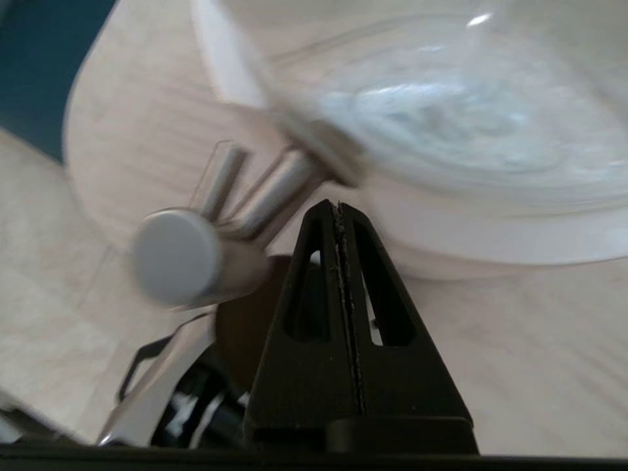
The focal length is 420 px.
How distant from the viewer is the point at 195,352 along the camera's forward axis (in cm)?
93.0

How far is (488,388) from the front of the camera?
0.33 meters

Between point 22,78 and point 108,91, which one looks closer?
point 108,91

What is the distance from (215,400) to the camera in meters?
0.95

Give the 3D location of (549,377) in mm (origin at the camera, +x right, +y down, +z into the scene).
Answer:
(179, 108, 325)

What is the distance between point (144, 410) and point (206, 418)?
0.482 ft

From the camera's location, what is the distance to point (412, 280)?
0.35 meters

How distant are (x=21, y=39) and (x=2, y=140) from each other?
0.81 metres

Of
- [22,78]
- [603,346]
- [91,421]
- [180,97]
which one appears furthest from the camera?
[91,421]

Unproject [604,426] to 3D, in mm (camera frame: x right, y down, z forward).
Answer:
(213, 141, 314)

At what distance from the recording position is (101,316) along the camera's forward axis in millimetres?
1299

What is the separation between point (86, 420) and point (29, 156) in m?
0.92

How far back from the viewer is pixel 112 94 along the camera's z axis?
1.450ft

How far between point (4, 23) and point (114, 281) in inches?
29.34

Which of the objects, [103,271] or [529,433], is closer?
[529,433]

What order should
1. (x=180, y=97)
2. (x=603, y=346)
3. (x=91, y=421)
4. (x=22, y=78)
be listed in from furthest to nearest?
(x=91, y=421)
(x=22, y=78)
(x=180, y=97)
(x=603, y=346)

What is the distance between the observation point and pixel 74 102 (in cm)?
45.3

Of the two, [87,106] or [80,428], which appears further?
[80,428]

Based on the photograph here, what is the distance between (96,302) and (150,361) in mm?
446

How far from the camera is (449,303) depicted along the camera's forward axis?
0.34 metres

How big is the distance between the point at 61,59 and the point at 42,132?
152 mm

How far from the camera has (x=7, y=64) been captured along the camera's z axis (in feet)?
2.79

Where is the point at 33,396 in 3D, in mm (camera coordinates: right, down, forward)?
(-927, 533, 1326)
